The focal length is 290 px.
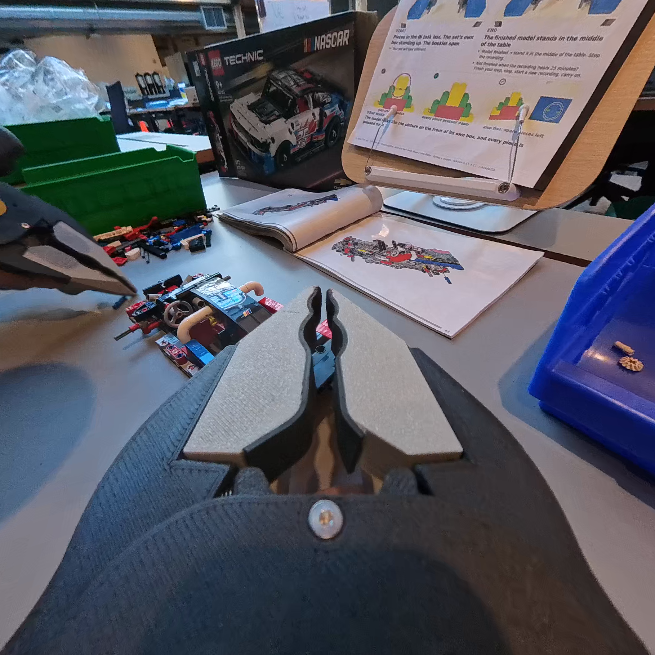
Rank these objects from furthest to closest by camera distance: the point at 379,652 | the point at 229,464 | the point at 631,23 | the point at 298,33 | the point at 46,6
the point at 46,6, the point at 298,33, the point at 631,23, the point at 229,464, the point at 379,652

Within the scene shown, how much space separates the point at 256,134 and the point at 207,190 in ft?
0.60

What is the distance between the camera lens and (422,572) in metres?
0.04

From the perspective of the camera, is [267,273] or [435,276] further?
[267,273]

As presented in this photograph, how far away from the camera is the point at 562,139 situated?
31.0 cm

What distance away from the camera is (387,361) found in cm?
9.1

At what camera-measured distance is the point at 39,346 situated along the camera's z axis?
0.30 metres

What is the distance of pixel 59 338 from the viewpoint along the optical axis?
0.31 meters

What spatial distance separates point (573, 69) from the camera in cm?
29.8

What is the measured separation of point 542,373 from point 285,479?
0.17m

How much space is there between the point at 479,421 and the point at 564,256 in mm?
387

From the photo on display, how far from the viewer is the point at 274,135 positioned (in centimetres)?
62.5

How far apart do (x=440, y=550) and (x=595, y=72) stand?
45.8cm

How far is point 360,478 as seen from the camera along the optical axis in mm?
179

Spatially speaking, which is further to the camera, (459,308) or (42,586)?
(459,308)

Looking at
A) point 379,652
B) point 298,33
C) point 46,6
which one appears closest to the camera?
point 379,652

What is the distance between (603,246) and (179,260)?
0.57 m

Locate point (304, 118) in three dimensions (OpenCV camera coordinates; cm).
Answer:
(-4.6, -41.5, 56.0)

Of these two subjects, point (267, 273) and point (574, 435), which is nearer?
point (574, 435)

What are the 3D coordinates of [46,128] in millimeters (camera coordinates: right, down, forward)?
(-617, -440, 618)

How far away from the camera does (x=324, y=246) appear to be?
1.346ft

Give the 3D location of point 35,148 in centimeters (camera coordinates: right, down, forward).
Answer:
(-64.5, -39.7, 62.1)

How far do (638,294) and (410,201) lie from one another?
1.149 ft
